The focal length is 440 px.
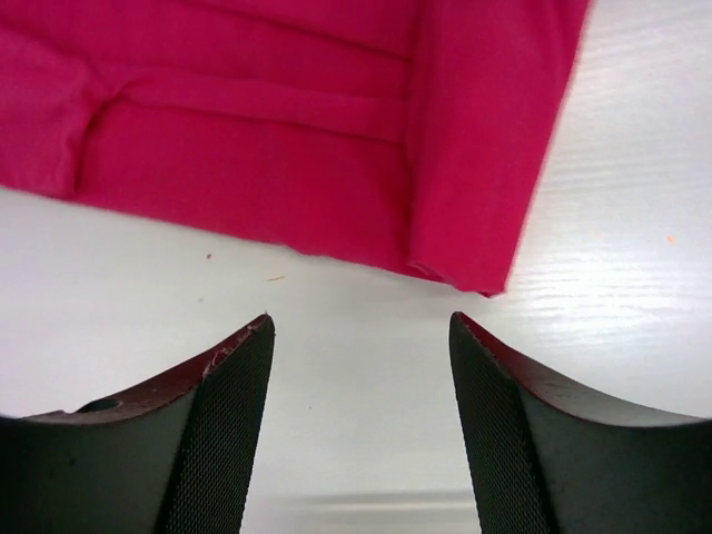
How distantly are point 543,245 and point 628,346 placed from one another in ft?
0.234

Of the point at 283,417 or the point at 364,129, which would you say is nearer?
the point at 364,129

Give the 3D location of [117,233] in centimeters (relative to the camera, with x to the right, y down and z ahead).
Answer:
(-16.2, -2.4, 28.7)

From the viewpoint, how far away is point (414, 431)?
10.49 inches

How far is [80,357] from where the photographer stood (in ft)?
1.018

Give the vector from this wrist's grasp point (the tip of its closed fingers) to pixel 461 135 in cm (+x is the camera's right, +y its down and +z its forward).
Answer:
(4.8, -8.2, 5.6)

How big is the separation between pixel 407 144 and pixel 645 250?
0.445 ft

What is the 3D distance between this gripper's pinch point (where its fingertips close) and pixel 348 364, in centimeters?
12.5

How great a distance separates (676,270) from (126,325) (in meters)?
0.335

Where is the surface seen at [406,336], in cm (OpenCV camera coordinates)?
(2.6, 4.0, 25.8)

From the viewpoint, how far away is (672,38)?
0.207m

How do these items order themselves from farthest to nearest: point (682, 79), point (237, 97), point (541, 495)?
point (237, 97)
point (682, 79)
point (541, 495)

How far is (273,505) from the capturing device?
0.971ft

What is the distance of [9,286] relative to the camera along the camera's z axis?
0.318m

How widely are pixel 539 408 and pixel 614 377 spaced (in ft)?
0.658

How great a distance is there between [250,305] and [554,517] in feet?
0.751

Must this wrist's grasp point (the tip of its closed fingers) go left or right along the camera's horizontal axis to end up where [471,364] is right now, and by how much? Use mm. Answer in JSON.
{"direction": "right", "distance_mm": 31}

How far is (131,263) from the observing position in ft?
0.946

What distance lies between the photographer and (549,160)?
0.227 meters

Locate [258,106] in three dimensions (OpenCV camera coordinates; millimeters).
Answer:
(-59, -92, 247)

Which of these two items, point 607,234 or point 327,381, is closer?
point 607,234

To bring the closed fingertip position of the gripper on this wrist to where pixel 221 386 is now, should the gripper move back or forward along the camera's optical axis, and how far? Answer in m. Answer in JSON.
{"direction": "back", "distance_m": 0.054}

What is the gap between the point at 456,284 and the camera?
0.216 metres

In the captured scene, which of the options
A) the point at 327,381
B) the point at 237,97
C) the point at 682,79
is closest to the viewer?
the point at 682,79

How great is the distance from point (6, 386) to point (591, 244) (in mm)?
422

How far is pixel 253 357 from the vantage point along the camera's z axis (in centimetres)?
12.1

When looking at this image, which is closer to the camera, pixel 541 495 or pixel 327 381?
pixel 541 495
